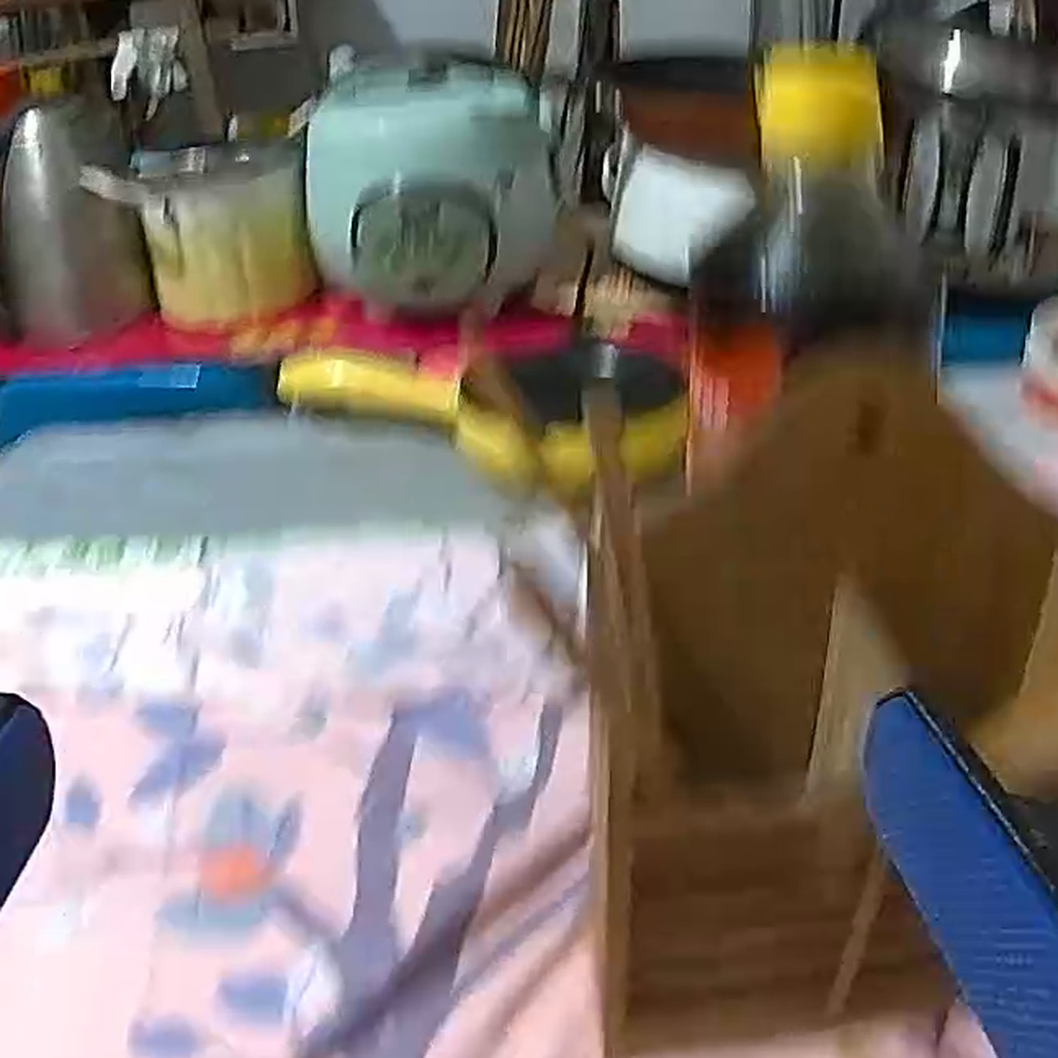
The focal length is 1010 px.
Query: Would the NumPy slice img[:, img.shape[1] // 2:] include the part of the slatted wooden utensil holder near 753,910?
Result: yes
Query: Going left to right through the image, is the rice cooker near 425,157 the first of the kettle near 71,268 and the rice cooker you would count?
Result: no
Query: Which way should the camera pan to bring the slatted wooden utensil holder near 753,910 to the middle of the frame: left or right?
Result: right
Query: If the column index for the rice cooker were accidentally copied from the kettle, would it be too small or too large, with columns numbered left to right?
Result: too small
